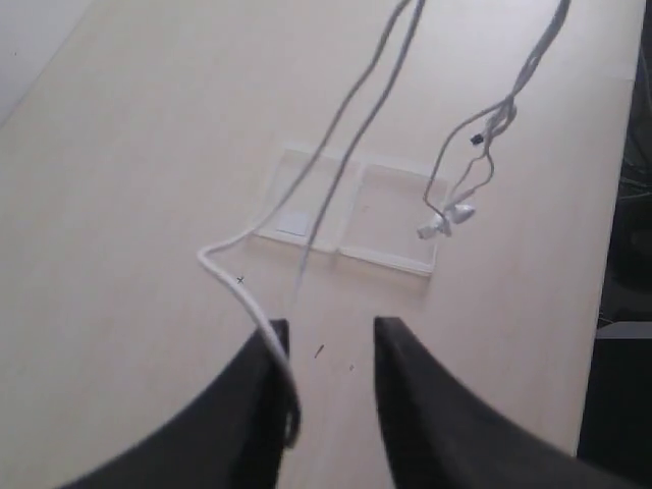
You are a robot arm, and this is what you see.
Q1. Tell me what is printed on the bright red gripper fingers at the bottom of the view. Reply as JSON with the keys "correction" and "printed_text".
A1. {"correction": "The gripper fingers are dark, close to black, not bright red.", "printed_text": null}

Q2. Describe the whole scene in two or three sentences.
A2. A pale tabletop is seen from above at a tilted angle, with a shallow clear two-section container lying on it. Grey-white cords hang across the view, and a tangle of them with small light-coloured ends is over the container's right side. Two dark, blurry gripper fingers reach in from the bottom edge, and a dark area lies beyond the table on the right.

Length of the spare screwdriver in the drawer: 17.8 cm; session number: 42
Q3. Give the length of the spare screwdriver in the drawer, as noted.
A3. The spare screwdriver in the drawer is noted as 17.8 cm long.

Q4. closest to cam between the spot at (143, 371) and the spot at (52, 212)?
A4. The spot at (143, 371), by the look of it.

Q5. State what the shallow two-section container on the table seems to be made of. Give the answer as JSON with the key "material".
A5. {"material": "clear plastic"}

